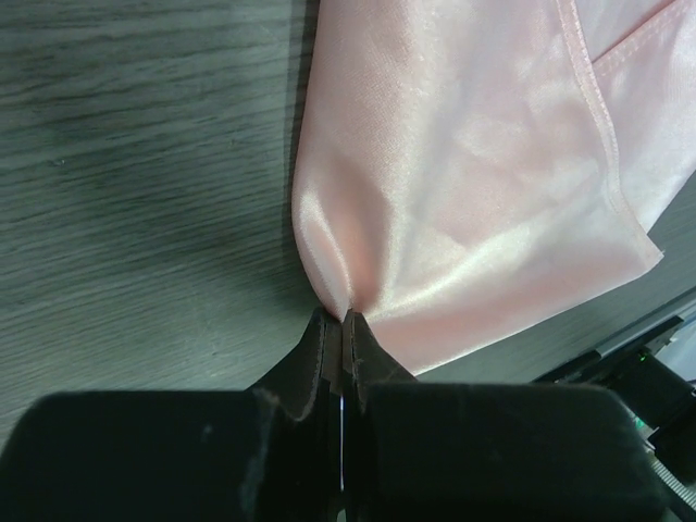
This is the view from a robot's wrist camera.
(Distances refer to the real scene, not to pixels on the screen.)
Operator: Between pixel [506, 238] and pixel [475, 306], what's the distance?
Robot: approximately 38mm
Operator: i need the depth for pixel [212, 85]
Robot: approximately 92mm
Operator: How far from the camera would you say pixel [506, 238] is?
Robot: approximately 193mm
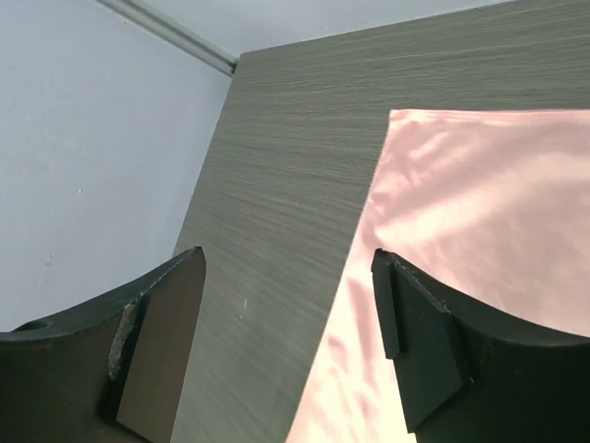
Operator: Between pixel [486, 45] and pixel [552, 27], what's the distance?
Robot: approximately 49mm
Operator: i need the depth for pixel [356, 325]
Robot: approximately 362mm
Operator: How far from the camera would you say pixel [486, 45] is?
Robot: approximately 328mm
